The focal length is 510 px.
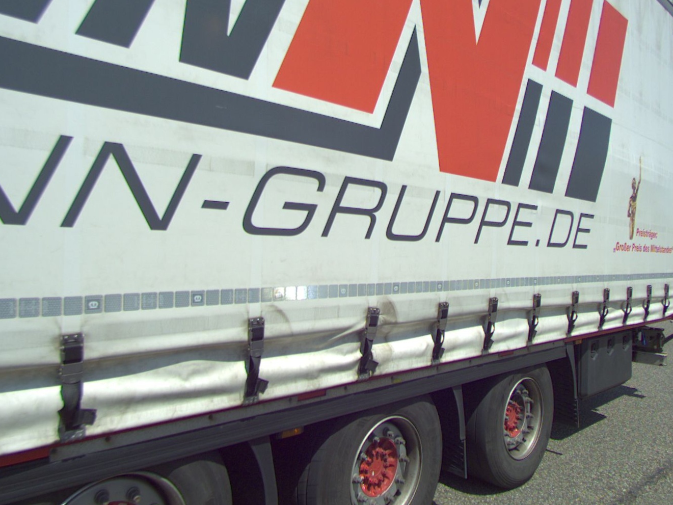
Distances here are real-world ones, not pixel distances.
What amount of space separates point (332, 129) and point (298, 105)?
0.17m

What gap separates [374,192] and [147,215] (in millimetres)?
842

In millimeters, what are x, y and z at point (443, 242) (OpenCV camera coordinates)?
(511, -47, 2426)

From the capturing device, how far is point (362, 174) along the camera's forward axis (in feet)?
6.02

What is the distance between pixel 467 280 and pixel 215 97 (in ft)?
5.30

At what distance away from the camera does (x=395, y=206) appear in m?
2.02

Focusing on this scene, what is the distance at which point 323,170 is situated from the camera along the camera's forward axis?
5.73 feet

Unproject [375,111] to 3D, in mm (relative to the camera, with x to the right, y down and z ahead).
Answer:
(146, -507, 1904)

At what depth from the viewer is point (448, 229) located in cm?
254

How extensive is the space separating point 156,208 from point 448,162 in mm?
1536

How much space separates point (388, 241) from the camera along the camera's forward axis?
2010 millimetres

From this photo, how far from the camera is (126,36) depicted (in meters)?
1.44

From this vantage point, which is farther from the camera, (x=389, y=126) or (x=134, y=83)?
(x=389, y=126)

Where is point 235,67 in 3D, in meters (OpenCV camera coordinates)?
(-0.31, -0.55, 1.55)

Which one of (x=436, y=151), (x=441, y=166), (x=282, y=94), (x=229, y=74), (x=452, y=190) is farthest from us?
(x=452, y=190)

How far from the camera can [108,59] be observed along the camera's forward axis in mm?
1421

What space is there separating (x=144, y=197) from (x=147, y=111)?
0.24 meters

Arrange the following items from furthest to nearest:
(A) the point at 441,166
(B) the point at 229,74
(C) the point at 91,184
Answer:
1. (A) the point at 441,166
2. (B) the point at 229,74
3. (C) the point at 91,184

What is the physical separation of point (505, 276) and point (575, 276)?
979mm

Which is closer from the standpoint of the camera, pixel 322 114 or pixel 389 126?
pixel 322 114

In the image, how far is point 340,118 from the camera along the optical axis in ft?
6.03

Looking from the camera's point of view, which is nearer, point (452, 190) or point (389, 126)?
point (389, 126)

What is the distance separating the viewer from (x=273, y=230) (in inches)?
73.4
